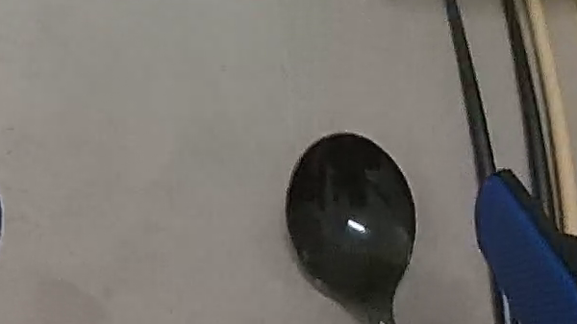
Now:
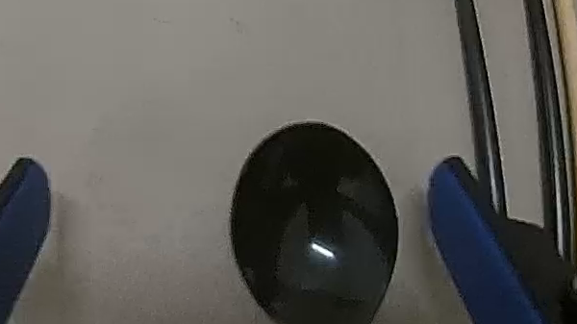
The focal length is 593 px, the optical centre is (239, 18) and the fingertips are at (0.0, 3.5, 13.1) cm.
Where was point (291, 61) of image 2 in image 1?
[325, 94]
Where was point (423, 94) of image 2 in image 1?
[430, 117]
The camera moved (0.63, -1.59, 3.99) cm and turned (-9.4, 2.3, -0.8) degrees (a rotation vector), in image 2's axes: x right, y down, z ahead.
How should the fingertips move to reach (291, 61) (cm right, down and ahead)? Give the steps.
Same point in image 1: (325, 94)
Lens distortion: small
Without the rotation = (325, 94) rotated by (9.4, -2.3, 0.8) degrees = (300, -3)
Shift in y = -3 - 61 = -64 px
Pixels from centre = -3 - 18 = -21 px
Depth = (focal length * move down - pixels from centre * move ahead) / shift = (593 * (-1.59) - (-21) * 3.99) / (-64) = (-942.87 - (-83.79)) / (-64) = -859.08 / (-64) = 13.4 cm
Right of the camera = (x - centre x) * depth / focal length = (291 - 239) * 13.4 / 593 = 1.2 cm
Down from the camera = (y - centre y) * depth / focal length = (61 - 18) * 13.4 / 593 = 1.0 cm
From the fingertips = (right, down, depth) - fingertips = (1.2, 1.0, 13.4) - (0.0, 3.5, 13.1) = (1.2, -2.5, 0.3) cm
Would the fingertips close on that exact spot? no
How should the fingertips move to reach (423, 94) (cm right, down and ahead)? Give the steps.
Same point in image 1: (430, 117)
Lens distortion: small
Without the rotation = (430, 117) rotated by (9.4, -2.3, 0.8) degrees = (401, 21)
Shift in y = 21 - 94 = -73 px
Pixels from centre = 21 - 18 = 3 px
Depth = (focal length * move down - pixels from centre * move ahead) / shift = (593 * (-1.59) - 3 * 3.99) / (-73) = (-942.87 - 11.97) / (-73) = -954.84 / (-73) = 13.1 cm
Right of the camera: about 4.2 cm
Down from the camera: about 1.8 cm
From the fingertips = (right, down, depth) - fingertips = (4.2, 1.8, 13.1) - (0.0, 3.5, 13.1) = (4.2, -1.7, 0.0) cm
Would the fingertips close on that exact spot? maybe
